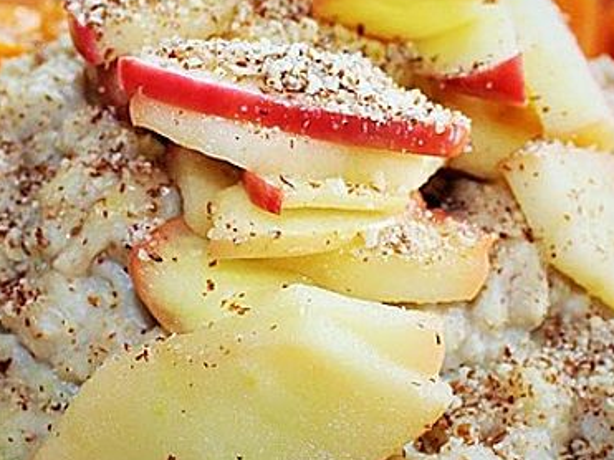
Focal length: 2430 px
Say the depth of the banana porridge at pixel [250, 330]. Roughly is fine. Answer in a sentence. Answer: Its depth is about 12 inches.
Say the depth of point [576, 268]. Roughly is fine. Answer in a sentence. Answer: Its depth is about 13 inches.
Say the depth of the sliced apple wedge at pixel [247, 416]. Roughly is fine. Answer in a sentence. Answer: Its depth is about 12 inches.
